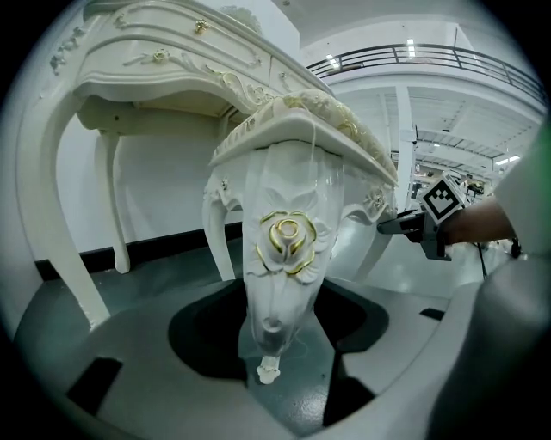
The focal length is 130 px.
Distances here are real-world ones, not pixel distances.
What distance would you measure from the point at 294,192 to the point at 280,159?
19 millimetres

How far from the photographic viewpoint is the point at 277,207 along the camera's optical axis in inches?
2.54

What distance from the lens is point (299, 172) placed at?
0.209 feet

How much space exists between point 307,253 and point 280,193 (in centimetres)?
3.3

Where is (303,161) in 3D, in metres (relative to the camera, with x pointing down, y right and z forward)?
(-0.029, 0.014, 0.064)

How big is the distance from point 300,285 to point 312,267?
0.039 feet

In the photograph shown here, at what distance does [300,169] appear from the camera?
0.209 ft

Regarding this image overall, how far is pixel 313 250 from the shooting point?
0.063 meters

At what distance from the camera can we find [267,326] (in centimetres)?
6.4

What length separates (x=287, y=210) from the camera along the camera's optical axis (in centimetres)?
6.4

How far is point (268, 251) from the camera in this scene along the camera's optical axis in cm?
6.2

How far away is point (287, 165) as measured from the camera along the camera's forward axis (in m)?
0.064

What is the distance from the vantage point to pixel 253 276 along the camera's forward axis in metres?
0.066

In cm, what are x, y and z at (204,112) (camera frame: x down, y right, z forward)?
(-31.7, -21.7, 29.3)

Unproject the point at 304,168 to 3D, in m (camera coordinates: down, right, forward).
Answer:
(-0.026, 0.014, 0.064)
